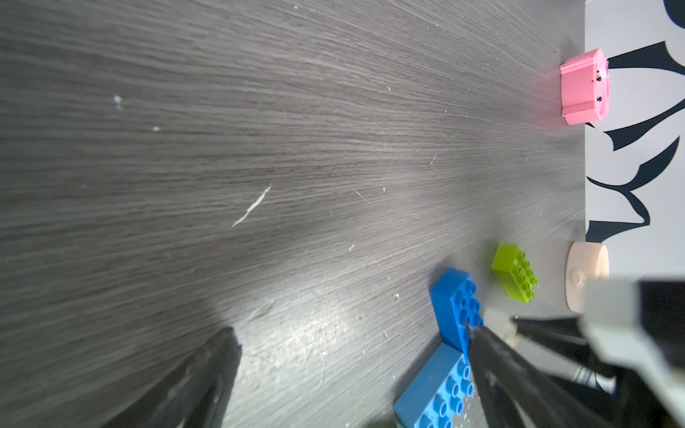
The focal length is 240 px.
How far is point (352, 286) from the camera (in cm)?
14.1
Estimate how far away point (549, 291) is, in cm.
36.6
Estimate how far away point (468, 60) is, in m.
0.216
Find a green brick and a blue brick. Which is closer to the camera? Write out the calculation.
Green brick: pixel (514, 274), depth ≈ 23.4 cm
Blue brick: pixel (453, 293), depth ≈ 17.5 cm
Compare the depths: 17.5 < 23.4
Closer to the camera: blue brick
